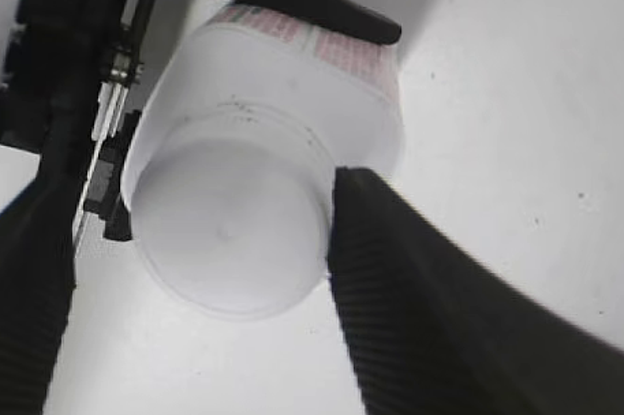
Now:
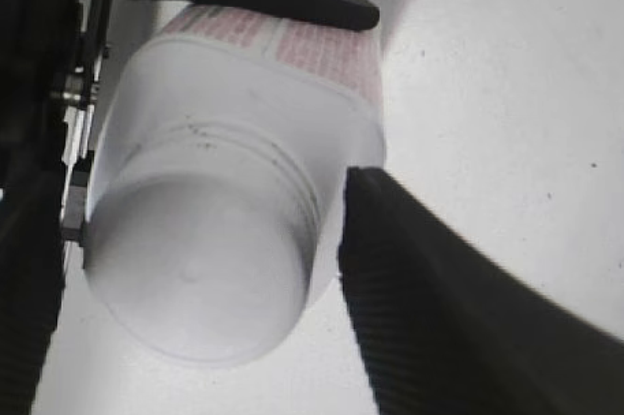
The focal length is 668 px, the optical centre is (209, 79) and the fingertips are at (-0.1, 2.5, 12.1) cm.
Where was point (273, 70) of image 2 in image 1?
[312, 64]
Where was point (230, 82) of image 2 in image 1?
[272, 70]
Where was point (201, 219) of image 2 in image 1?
[241, 183]
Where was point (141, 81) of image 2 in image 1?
[192, 61]
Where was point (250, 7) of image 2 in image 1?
[286, 12]
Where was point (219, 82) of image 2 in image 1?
[262, 69]
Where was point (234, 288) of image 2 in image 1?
[263, 249]
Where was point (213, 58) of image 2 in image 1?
[259, 47]
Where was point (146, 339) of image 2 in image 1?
[177, 287]
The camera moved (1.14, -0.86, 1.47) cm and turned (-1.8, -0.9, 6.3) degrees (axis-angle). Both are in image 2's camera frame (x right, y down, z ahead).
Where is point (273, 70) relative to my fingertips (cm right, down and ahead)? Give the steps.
Match in image 1: (312, 64)
Lens distortion: small
Without the rotation = (312, 64) rotated by (1.8, 0.9, -6.3) degrees = (319, 31)
Disparity in x = 319 - 273 = 46 px
Pixels from centre = 319 - 209 = 110 px
Depth = (focal length × move right - pixels from centre × move ahead) / disparity = (668 × 1.14 - 110 × 1.47) / 46 = (761.52 - 161.7) / 46 = 599.82 / 46 = 13.0 cm
Right of the camera = (x - centre x) × depth / focal length = (273 - 209) × 13.0 / 668 = 1.2 cm
Down from the camera = (y - centre y) × depth / focal length = (70 - 79) × 13.0 / 668 = -0.2 cm
Offset = (right, down, depth) - fingertips = (1.2, -0.2, 13.0) - (-0.1, 2.5, 12.1) = (1.3, -2.7, 0.9) cm
If I closed now, would that point be between the fingertips? no
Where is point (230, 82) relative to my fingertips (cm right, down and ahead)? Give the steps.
Match in image 1: (272, 70)
Lens distortion: small
Without the rotation = (272, 70) rotated by (1.8, 0.9, -6.3) degrees = (280, 42)
Disparity in x = 280 - 230 = 50 px
Pixels from centre = 280 - 209 = 71 px
Depth = (focal length × move right - pixels from centre × move ahead) / disparity = (668 × 1.14 - 71 × 1.47) / 50 = (761.52 - 104.37) / 50 = 657.15 / 50 = 13.1 cm
Right of the camera = (x - centre x) × depth / focal length = (230 - 209) × 13.1 / 668 = 0.4 cm
Down from the camera = (y - centre y) × depth / focal length = (82 - 79) × 13.1 / 668 = 0.1 cm
Offset = (right, down, depth) - fingertips = (0.4, 0.1, 13.1) - (-0.1, 2.5, 12.1) = (0.5, -2.4, 1.0) cm
If I closed now, would that point be between the fingertips? no
